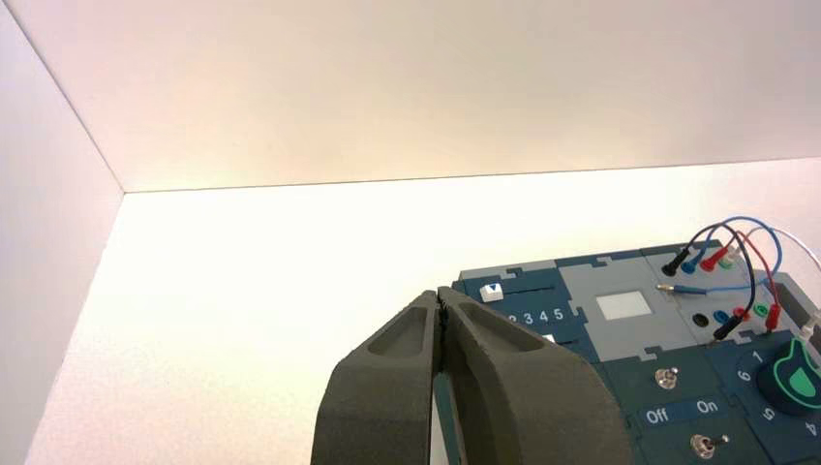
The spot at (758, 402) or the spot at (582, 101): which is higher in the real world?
spot at (582, 101)
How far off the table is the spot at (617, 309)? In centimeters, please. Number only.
7.3
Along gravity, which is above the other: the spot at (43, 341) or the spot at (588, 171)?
spot at (43, 341)
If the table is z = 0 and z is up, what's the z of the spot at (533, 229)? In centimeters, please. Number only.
0.0
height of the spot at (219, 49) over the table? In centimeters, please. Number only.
17.7
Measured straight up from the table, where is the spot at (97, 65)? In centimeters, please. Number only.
16.2
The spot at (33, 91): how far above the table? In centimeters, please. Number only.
15.4
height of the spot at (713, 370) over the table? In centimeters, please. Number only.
7.5
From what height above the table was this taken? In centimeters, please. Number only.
41.8
